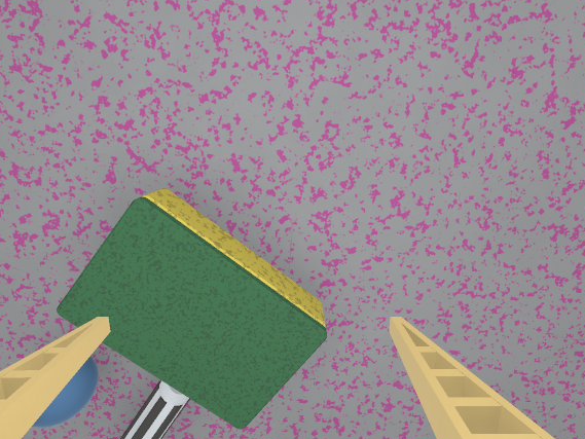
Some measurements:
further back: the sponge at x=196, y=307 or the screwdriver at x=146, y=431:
the screwdriver
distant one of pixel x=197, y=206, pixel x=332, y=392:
pixel x=332, y=392
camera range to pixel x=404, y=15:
15 cm
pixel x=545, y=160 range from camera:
17 cm
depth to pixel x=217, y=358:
16 cm
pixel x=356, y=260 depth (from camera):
18 cm
